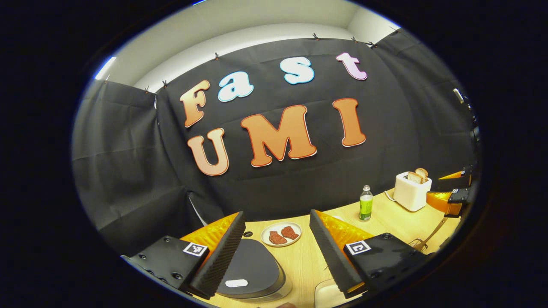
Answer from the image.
measured depth of the point at (246, 153): 76.7 centimeters
the point at (166, 115) depth: 80.7 centimeters
the point at (159, 167) depth: 72.7 centimeters
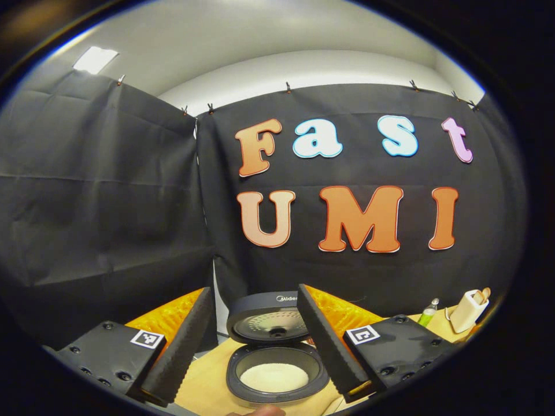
measured depth of the point at (273, 277): 91.6 centimeters
the point at (390, 281) depth: 65.6 centimeters
the point at (329, 253) depth: 79.2 centimeters
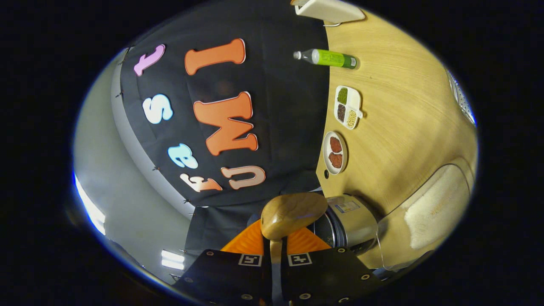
measured depth of the round dish at (335, 152): 57.8 centimeters
the wooden spoon at (293, 214) depth: 7.8 centimeters
the point at (281, 78) depth: 53.3 centimeters
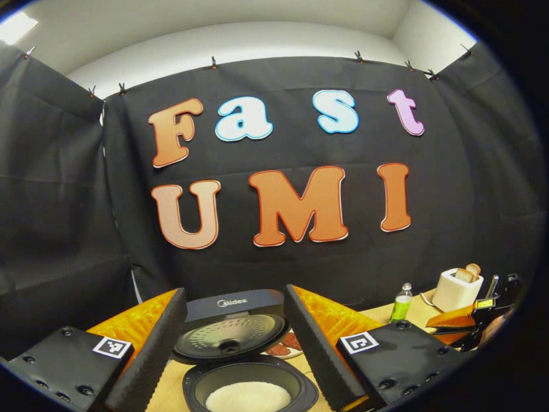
measured depth of the point at (128, 84): 88.0 centimeters
the point at (71, 226) depth: 51.7 centimeters
the rice cooker at (244, 356) depth: 33.1 centimeters
